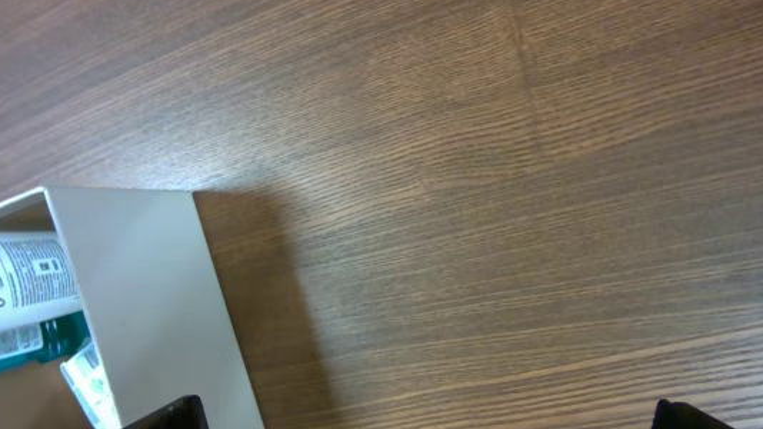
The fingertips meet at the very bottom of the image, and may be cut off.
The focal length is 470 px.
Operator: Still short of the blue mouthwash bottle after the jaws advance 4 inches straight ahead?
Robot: Yep.
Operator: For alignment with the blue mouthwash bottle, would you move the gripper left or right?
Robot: Left.
